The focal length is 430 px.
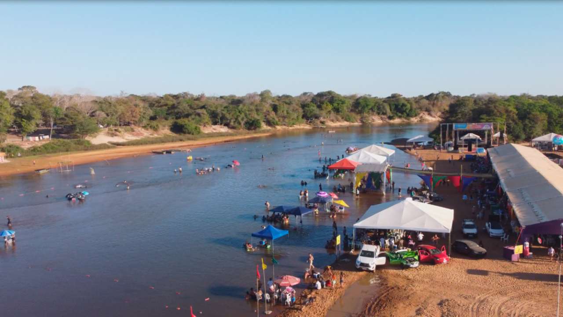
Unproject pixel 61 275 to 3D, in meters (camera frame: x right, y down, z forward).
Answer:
(-10.43, 5.56, 20.44)

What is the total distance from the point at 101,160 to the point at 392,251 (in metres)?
53.0

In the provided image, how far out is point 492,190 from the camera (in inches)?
1246

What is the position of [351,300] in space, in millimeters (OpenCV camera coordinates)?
(2651, 5344, 16297)

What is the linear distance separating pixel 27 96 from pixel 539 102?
92337 mm

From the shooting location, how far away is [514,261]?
61.8ft

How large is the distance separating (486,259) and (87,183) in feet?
126

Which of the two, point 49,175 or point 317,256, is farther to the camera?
point 49,175

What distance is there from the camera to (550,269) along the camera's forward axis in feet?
58.5

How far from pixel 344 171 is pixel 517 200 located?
23184 mm

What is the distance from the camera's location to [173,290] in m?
18.2

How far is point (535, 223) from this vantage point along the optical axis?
18.9 metres

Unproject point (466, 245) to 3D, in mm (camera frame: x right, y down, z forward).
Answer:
(8511, 4007, 19891)

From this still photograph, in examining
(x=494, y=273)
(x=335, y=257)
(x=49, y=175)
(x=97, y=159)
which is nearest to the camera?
(x=494, y=273)

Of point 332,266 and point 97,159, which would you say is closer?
point 332,266

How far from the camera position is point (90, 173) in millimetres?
51125

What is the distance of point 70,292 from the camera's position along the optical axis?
60.9 feet

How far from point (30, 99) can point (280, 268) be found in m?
71.9

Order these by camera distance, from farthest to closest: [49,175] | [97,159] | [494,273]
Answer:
[97,159], [49,175], [494,273]

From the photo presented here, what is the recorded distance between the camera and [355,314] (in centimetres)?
1514

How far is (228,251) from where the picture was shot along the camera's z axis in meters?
22.6

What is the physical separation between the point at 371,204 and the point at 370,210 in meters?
8.29

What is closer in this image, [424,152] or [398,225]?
[398,225]
